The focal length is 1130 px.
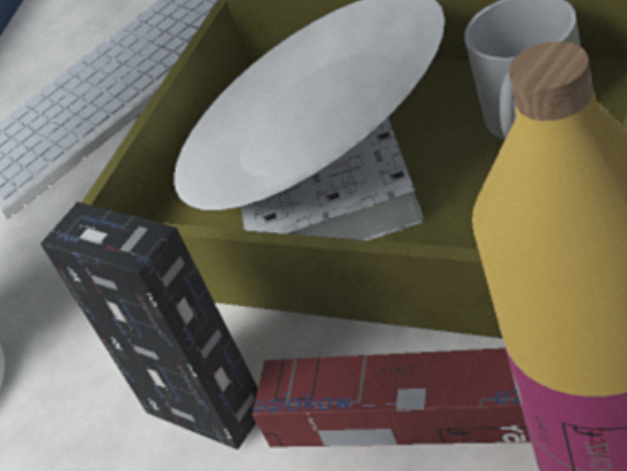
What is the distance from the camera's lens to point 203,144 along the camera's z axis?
939 mm

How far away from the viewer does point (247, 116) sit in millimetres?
950

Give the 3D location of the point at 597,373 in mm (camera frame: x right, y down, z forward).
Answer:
(124, 61, 516)

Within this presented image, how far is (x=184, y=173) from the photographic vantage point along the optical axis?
909mm

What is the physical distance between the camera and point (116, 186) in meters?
0.899

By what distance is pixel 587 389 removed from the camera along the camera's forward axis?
525 millimetres

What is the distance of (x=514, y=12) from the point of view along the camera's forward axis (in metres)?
0.893

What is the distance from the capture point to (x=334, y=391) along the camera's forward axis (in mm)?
722

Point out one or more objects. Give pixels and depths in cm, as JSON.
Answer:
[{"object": "keyboard", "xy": [118, 76], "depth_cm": 110.2}, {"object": "bottle", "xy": [598, 318], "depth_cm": 49.0}, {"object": "box", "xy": [155, 320], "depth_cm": 67.4}]

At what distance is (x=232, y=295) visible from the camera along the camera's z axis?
84.7cm
